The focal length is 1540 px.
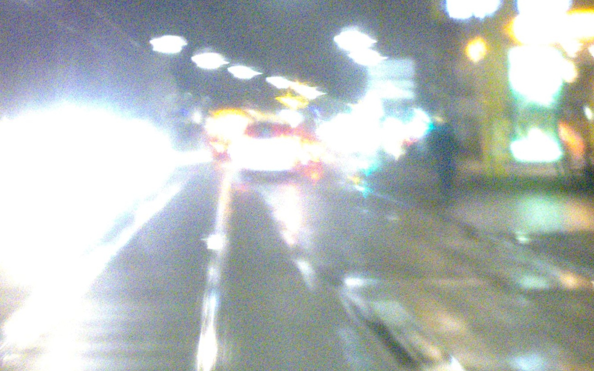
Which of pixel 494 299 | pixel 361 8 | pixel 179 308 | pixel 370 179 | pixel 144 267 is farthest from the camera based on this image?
pixel 370 179

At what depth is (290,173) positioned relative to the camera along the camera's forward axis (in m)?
50.0

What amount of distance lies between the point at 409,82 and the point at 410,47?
1.37 metres

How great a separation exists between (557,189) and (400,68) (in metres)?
26.1

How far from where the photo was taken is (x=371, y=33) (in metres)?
61.1

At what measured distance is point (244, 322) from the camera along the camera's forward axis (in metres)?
12.9

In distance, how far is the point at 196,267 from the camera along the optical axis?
17.9 meters

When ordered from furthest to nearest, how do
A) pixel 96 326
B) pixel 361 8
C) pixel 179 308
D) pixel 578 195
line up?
pixel 361 8
pixel 578 195
pixel 179 308
pixel 96 326

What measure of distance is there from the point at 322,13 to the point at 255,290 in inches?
1820

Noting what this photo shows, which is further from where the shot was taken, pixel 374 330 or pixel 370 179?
pixel 370 179

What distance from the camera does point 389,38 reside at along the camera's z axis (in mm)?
61045

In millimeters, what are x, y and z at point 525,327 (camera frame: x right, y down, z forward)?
(1835, 1133, 12481)

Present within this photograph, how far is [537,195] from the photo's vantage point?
117ft

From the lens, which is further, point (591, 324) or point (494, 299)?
point (494, 299)

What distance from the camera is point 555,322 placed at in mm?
13019

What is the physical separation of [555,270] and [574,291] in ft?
9.24

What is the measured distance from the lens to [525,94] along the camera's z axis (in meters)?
37.9

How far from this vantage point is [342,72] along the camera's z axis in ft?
201

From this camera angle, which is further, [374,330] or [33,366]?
[374,330]

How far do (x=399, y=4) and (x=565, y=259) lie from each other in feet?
142

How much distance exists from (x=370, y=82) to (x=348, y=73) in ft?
30.3

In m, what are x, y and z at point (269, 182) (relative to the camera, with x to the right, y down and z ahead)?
(-0.88, -0.09, 49.96)

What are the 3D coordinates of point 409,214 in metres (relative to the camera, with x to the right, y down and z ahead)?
(4.44, 1.14, 61.21)
